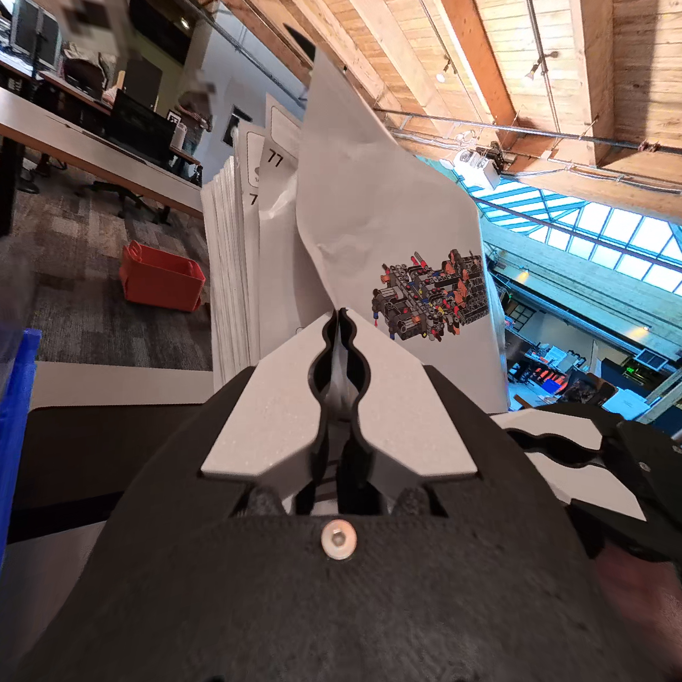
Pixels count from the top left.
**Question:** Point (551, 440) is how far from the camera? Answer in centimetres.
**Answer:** Approx. 18.3 centimetres

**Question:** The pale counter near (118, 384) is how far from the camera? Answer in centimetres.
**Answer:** Approx. 31.0 centimetres

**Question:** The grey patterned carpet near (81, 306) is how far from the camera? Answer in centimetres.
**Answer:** Approx. 149.4 centimetres

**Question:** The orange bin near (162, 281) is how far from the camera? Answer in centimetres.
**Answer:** Approx. 175.8 centimetres

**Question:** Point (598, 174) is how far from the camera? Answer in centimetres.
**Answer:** Approx. 362.6 centimetres

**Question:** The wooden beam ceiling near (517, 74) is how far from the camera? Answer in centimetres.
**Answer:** Approx. 338.7 centimetres

